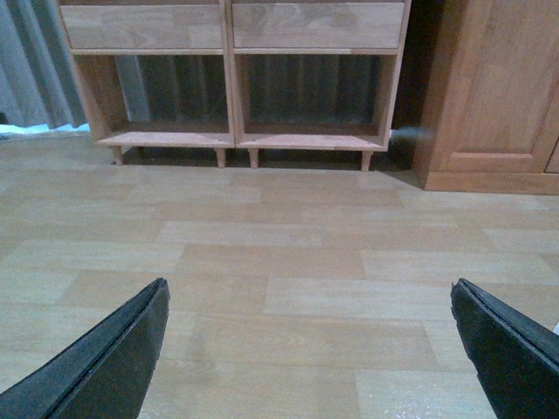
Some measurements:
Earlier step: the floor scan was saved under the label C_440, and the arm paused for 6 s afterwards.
Operator: Report the depth value at the wood-patterned floor @ (279, 227). Reply in plain English.
Robot: The wood-patterned floor @ (279, 227) has a depth from the camera of 41.2 inches.
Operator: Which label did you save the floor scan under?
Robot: I saved the floor scan under the label C_440.
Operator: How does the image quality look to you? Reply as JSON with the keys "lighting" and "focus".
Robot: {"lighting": "fairly dim, with a cool tint", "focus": "slightly soft"}
Operator: Between the shelf @ (230, 88) and the wood-patterned floor @ (279, 227), how far is it? Reply in plain English.
Robot: Measured in 3D, the distance from the wood-patterned floor @ (279, 227) to the shelf @ (230, 88) is 22.5 inches.
Operator: Which of the darker cabinet @ (490, 96) or the shelf @ (230, 88) is the shorter distance from the camera? Reply in plain English.
Robot: Between the darker cabinet @ (490, 96) and the shelf @ (230, 88), the one more in the foreground is the darker cabinet.
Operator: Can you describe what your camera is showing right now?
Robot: I see a pale wood-patterned floor between two dark gripper fingers, with light wooden shelving units on short legs, a browner wooden cabinet on the right and a grey-blue curtain behind.
Operator: If I drew a straight line from the surface at (244, 370) to the darker cabinet @ (490, 96), how long would it be? Reply in plain English.
Robot: The real-world distance between the surface at (244, 370) and the darker cabinet @ (490, 96) is approximately 42.3 inches.
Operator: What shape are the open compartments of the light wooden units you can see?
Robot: Rectangular
